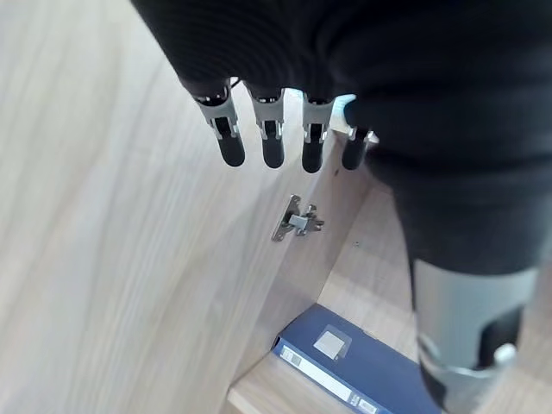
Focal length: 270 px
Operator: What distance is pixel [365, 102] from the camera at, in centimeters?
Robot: Maybe 6.2 centimeters.
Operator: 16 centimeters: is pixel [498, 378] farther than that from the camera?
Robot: no
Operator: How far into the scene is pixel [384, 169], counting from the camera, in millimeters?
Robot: Depth: 66 millimeters.
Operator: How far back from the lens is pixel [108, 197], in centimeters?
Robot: 18.9 centimeters from the camera.
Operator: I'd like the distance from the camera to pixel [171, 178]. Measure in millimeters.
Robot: That's 224 millimeters.
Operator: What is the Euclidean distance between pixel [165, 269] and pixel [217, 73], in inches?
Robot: Roughly 8.1 inches in a straight line.
